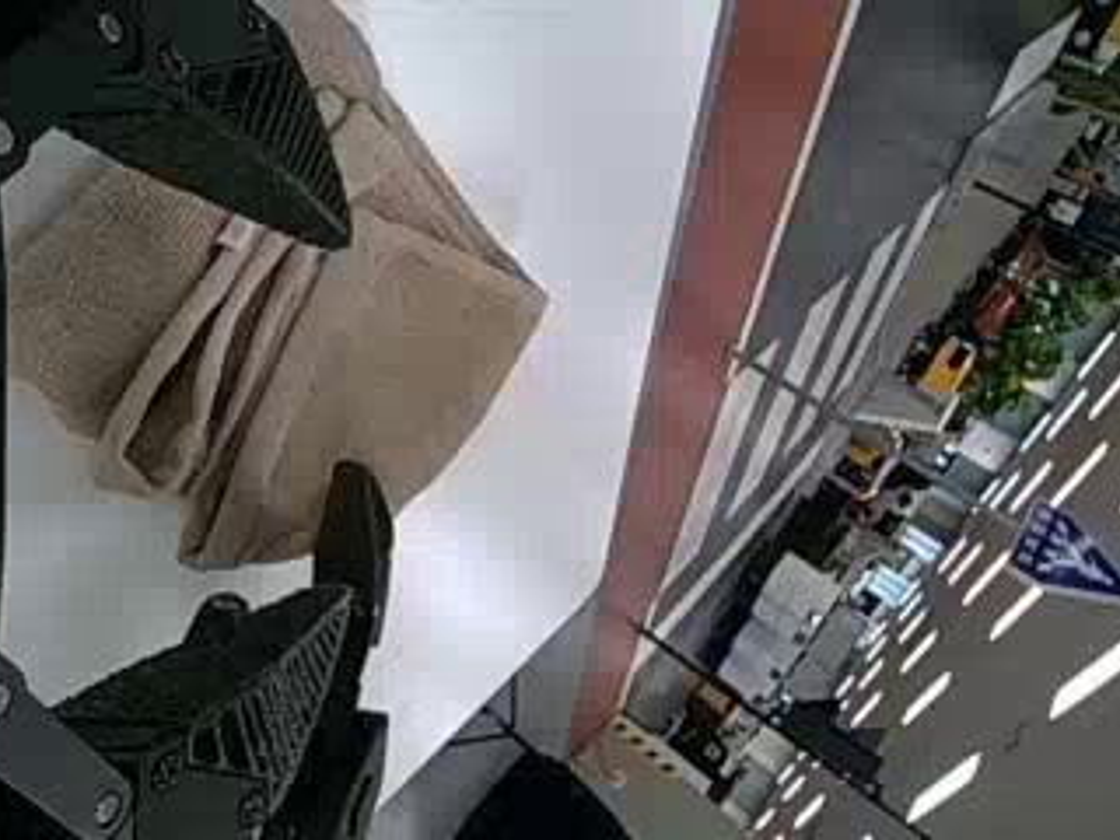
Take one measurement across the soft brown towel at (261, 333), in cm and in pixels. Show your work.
Physical size ≈ 19.2 cm
Edges: (100, 476), (443, 172)
Size in the image = √((443 - 100)² + (476 - 172)²) = 458 px
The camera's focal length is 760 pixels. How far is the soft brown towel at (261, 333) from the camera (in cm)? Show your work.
Distance = focal length × physical size / size in the image = 760 × 19.2 / 458 = 31.9 cm
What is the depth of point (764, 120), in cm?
264.5
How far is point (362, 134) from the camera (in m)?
0.303
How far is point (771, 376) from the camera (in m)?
3.532
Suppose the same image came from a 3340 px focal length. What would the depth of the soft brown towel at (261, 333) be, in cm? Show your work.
Distance = focal length × physical size / size in the image = 3340 × 19.2 / 458 = 140.0 cm
